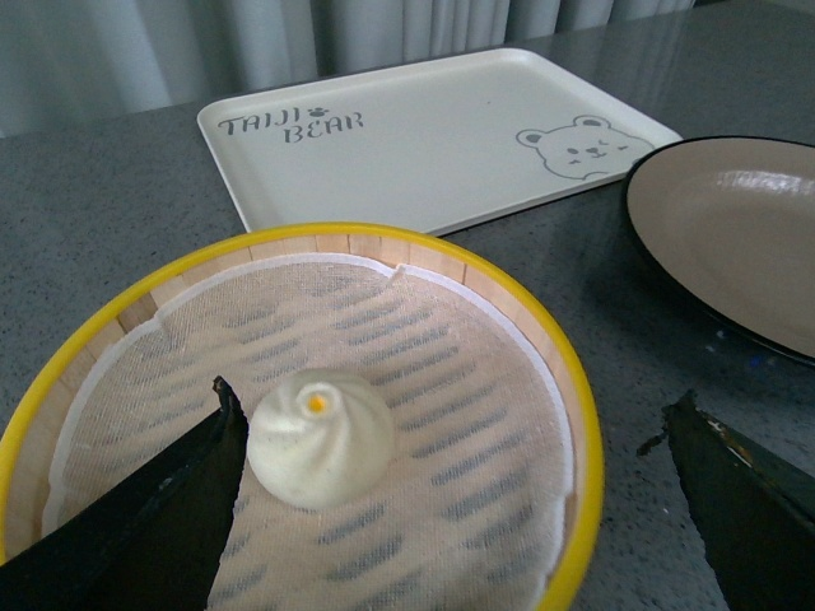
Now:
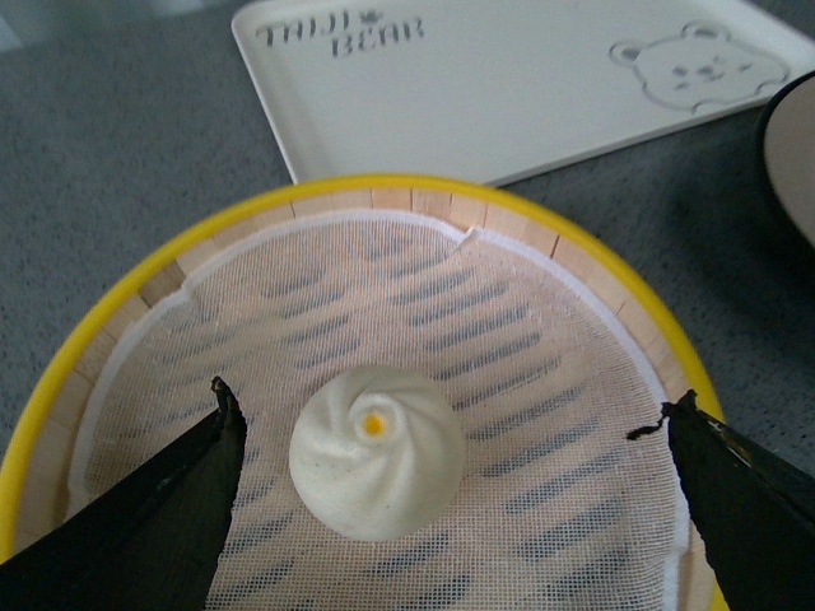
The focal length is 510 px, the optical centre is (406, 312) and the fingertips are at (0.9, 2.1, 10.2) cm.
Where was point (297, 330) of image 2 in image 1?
[253, 352]
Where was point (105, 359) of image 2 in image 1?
[85, 374]
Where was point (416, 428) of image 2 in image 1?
[352, 407]
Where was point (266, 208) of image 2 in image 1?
[228, 250]
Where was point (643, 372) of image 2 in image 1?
[537, 366]
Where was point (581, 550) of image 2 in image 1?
[494, 508]
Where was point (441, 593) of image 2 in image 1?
[377, 551]
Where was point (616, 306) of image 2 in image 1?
[514, 316]
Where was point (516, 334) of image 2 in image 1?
[439, 347]
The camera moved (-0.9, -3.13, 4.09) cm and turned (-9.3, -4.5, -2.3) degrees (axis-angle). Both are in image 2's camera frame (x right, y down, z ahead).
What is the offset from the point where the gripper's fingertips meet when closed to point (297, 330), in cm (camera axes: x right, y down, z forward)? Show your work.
Same point in image 1: (253, 352)
Lens distortion: small
Corrected for the turn = (253, 352) rotated by (9.3, 4.5, 2.3) degrees = (296, 264)
Shift in y = 264 − 330 = -66 px
Pixels from centre = 264 − 312 = -48 px
Depth = (focal length × move down − pixels from centre × move ahead) / shift = (510 × (-3.13) − (-48) × 4.09) / (-66) = (-1596.3 − (-196.32)) / (-66) = -1399.98 / (-66) = 21.2 cm
Right of the camera = (x − centre x) × depth / focal length = (297 − 406) × 21.2 / 510 = -4.5 cm
Down from the camera = (y − centre y) × depth / focal length = (330 − 312) × 21.2 / 510 = 0.7 cm
Offset = (right, down, depth) − fingertips = (-4.5, 0.7, 21.2) − (0.9, 2.1, 10.2) = (-5.4, -1.4, 11.0) cm
If I closed now, would that point be between the fingertips? no
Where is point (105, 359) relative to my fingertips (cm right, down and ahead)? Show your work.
Same point in image 1: (85, 374)
Lens distortion: small
Corrected for the turn = (85, 374) rotated by (9.3, 4.5, 2.3) degrees = (139, 278)
Shift in y = 278 − 359 = -81 px
Pixels from centre = 278 − 312 = -34 px
Depth = (focal length × move down − pixels from centre × move ahead) / shift = (510 × (-3.13) − (-34) × 4.09) / (-81) = (-1596.3 − (-139.06)) / (-81) = -1457.24 / (-81) = 18.0 cm
Right of the camera ≈ -10.8 cm
Down from the camera ≈ 1.7 cm
Offset = (right, down, depth) − fingertips = (-10.8, 1.7, 18.0) − (0.9, 2.1, 10.2) = (-11.7, -0.4, 7.8) cm
If I closed now, would that point be between the fingertips? no
